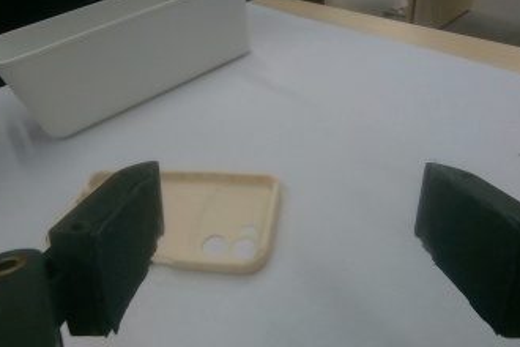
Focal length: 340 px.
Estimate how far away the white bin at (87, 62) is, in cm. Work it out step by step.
True span ~ 25.7 cm
Opposite edges: (15, 91), (245, 14)
Span in the image = sqrt((245 - 15)**2 + (91 - 14)**2) = 243 px
Distance = focal length * true span / span in the image = 340 * 25.7 / 243 = 36.0 cm
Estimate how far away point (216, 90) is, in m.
0.392
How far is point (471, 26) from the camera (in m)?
1.842
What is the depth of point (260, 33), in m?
0.494
